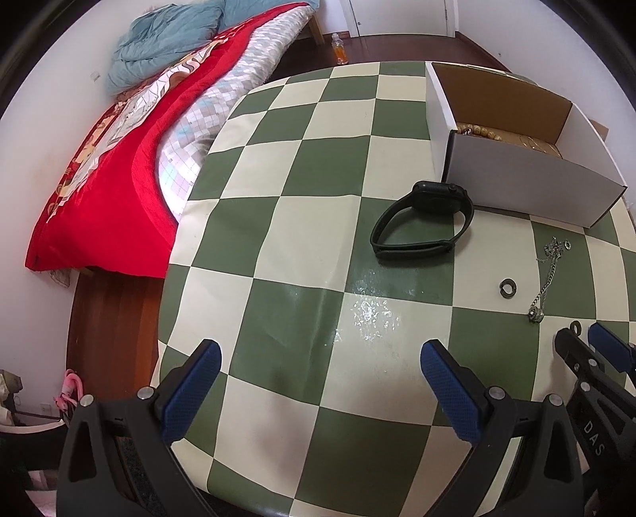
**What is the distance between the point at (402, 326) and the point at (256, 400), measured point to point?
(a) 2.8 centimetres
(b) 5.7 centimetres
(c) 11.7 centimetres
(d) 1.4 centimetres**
(c) 11.7 centimetres

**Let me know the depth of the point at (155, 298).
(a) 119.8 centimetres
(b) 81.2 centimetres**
(b) 81.2 centimetres

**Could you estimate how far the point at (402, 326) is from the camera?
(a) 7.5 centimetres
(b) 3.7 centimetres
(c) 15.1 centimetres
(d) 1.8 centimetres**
(c) 15.1 centimetres

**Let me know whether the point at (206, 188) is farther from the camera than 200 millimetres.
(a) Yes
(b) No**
(a) Yes

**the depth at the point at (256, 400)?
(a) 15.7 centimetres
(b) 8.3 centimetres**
(a) 15.7 centimetres

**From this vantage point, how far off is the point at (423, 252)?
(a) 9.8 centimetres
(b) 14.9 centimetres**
(b) 14.9 centimetres

